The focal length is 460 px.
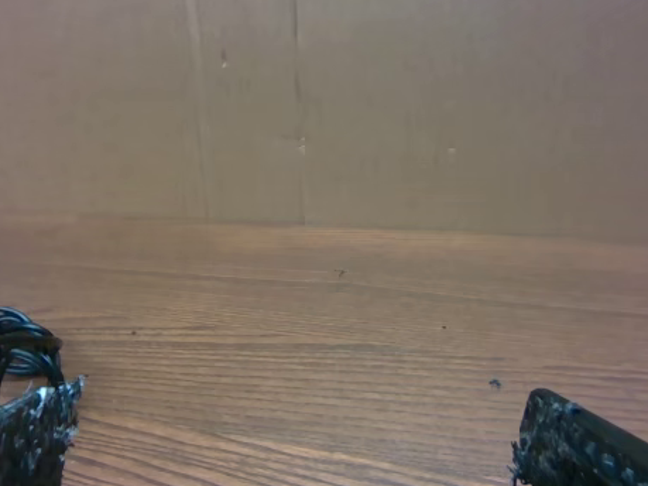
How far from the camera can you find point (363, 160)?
607mm

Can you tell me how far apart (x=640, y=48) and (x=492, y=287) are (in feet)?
0.980

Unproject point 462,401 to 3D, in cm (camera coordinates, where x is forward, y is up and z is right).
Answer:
(34.7, -11.9, 10.3)

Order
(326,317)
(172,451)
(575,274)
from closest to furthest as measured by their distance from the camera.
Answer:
(172,451), (326,317), (575,274)

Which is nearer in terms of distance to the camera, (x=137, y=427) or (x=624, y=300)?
(x=137, y=427)

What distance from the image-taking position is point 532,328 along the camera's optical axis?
0.423 m

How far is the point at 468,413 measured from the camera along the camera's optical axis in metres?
0.337

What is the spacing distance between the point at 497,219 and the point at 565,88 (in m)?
0.169

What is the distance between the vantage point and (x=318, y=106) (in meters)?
0.591

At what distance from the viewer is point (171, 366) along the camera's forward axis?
388mm

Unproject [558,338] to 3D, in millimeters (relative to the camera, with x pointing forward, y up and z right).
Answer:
(409, -83, 205)

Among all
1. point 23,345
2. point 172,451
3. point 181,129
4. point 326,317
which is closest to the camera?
point 172,451

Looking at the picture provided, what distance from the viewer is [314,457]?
1.000ft

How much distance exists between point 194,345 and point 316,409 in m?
0.138

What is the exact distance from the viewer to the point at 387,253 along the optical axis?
56.6 cm

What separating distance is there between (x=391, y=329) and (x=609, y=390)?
0.565 ft

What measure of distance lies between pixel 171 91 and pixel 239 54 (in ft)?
0.372

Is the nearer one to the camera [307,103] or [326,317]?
[326,317]

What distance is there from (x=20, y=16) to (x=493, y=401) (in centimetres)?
76.6

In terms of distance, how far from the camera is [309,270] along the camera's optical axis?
535 mm

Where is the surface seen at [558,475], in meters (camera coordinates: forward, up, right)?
(0.085, -0.042, 0.043)

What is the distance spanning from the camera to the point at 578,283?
1.609 ft
